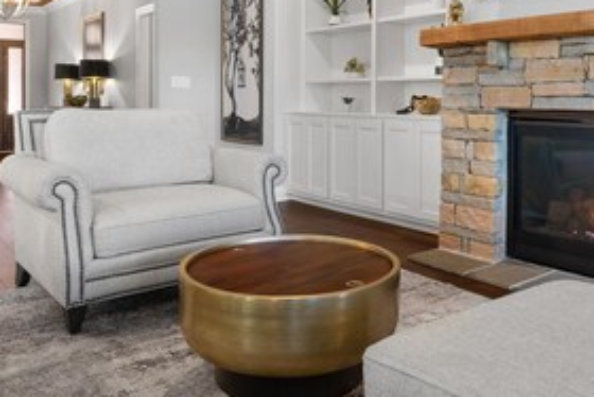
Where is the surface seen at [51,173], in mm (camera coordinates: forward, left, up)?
(2448, 952, 110)

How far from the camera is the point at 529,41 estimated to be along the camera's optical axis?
3.18 m

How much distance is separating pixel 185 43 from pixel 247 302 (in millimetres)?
4841

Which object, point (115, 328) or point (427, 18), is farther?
point (427, 18)

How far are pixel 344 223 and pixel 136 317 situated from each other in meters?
2.29

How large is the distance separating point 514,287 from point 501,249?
0.51 meters

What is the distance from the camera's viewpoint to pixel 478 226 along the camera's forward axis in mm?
3543

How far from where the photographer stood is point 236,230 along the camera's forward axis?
9.52ft

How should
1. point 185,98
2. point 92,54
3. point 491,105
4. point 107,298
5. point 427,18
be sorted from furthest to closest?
1. point 92,54
2. point 185,98
3. point 427,18
4. point 491,105
5. point 107,298

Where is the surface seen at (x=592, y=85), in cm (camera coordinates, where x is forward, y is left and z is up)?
(295, -147, 56)

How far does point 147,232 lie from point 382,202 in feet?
8.06

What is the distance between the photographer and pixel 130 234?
2.58 m

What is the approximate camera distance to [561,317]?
142 cm

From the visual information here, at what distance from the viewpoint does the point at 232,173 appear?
318 centimetres

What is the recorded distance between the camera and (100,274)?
2542 millimetres

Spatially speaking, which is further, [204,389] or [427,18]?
[427,18]

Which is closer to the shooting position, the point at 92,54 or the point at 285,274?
the point at 285,274

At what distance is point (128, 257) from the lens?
8.53 ft

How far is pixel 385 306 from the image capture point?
1863mm

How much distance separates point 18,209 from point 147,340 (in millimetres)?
1024

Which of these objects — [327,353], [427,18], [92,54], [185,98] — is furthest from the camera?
[92,54]

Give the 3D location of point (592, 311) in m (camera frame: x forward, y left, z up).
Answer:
(1.46, -0.69, -0.26)

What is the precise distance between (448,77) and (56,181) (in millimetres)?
2306
